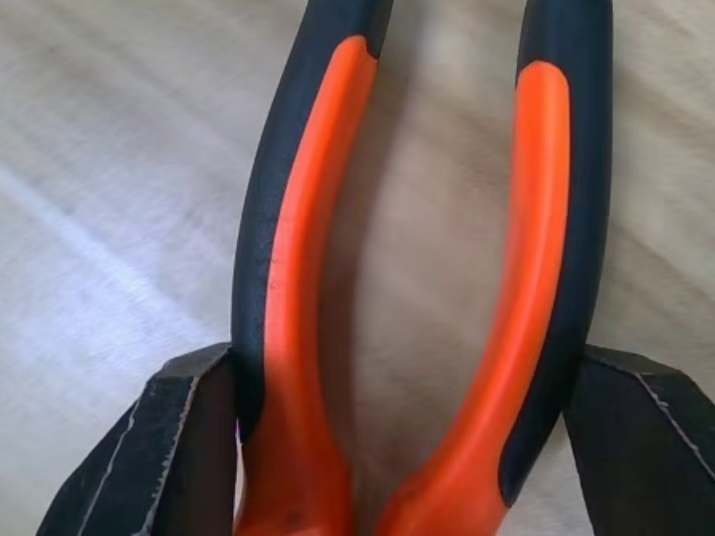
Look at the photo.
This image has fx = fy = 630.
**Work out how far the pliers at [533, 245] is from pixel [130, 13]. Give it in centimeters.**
It's about 8.7 centimeters.

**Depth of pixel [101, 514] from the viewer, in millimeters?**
It's about 61 millimeters away.

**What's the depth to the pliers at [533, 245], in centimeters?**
It's 9.2 centimeters away.

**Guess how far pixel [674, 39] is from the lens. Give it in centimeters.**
About 11.6 centimeters.

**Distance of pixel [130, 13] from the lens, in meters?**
I'd estimate 0.120 meters.

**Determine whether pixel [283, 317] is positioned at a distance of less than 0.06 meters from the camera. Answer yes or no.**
No

